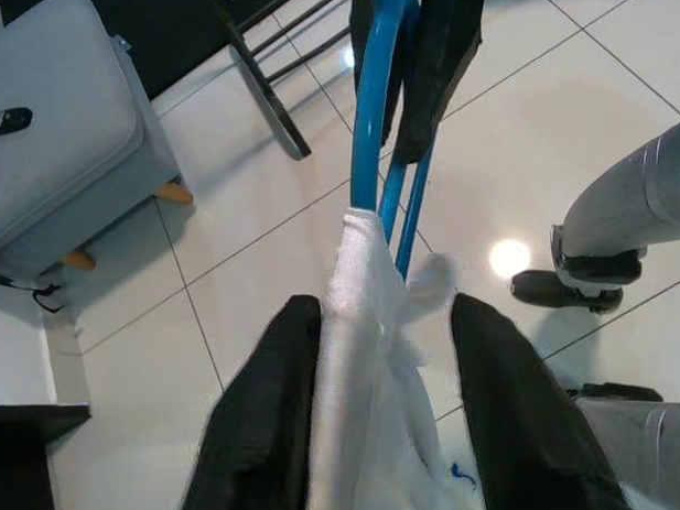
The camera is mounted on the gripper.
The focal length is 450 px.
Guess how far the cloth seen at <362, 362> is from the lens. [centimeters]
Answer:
I'd say 8.1cm.
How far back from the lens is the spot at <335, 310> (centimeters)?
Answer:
The depth is 8.3cm.
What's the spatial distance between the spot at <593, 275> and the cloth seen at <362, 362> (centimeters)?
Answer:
That's roughly 52.5cm.
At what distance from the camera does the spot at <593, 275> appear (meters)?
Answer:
Somewhere near 0.517m.
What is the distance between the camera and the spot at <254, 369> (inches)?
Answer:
That's 2.9in.
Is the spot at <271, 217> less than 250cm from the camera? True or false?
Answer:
True.
